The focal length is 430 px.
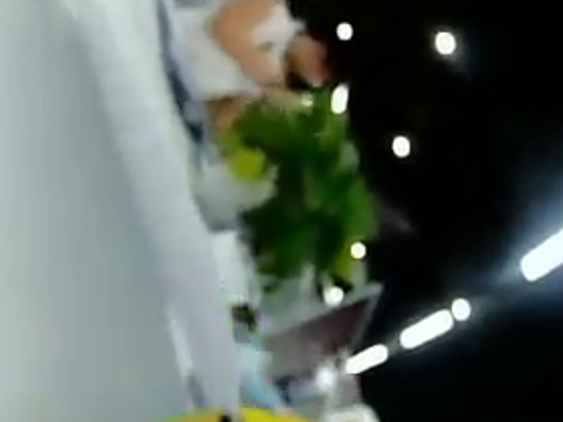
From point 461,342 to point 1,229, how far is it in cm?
474.2

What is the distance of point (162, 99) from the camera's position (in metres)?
0.47

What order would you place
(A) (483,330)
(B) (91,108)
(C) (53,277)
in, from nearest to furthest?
(C) (53,277) < (B) (91,108) < (A) (483,330)

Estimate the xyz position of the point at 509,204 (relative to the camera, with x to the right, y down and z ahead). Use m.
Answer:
(1.905, -0.052, 3.234)

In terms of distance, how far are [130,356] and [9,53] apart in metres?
0.13

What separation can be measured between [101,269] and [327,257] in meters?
0.53

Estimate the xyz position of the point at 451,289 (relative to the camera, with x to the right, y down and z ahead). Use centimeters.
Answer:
(180.6, 82.3, 427.3)

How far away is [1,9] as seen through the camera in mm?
99

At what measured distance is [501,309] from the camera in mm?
3475

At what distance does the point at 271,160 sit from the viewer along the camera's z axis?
2.049 ft

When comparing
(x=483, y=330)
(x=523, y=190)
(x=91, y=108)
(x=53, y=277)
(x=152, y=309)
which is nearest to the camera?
(x=53, y=277)

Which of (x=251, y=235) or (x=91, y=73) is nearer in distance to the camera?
(x=91, y=73)

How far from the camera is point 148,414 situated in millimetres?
167

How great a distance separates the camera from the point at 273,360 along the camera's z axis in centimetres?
82.5

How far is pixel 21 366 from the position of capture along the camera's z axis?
0.270 feet

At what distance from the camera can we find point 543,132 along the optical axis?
8.831ft

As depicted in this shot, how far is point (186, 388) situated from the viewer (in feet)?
0.86

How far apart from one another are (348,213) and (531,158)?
290.1 cm

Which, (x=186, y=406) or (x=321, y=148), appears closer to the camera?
(x=186, y=406)

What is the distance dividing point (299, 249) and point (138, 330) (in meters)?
0.42

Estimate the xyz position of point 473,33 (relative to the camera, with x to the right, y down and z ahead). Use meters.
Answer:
(1.625, -1.468, 3.129)

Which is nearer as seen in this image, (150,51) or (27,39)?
(27,39)

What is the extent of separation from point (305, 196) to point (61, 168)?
446 millimetres
